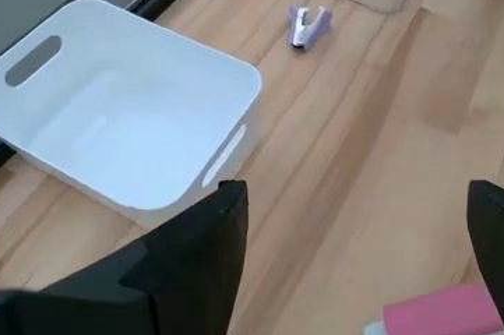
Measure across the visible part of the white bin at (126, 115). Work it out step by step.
True span: about 14.3 cm
Opposite edges: (71, 183), (158, 27)
Span in pixels = sqrt((158 - 71)^2 + (183 - 27)^2) = 179 px
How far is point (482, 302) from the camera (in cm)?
27.7
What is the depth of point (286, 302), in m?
0.336
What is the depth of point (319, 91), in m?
0.450
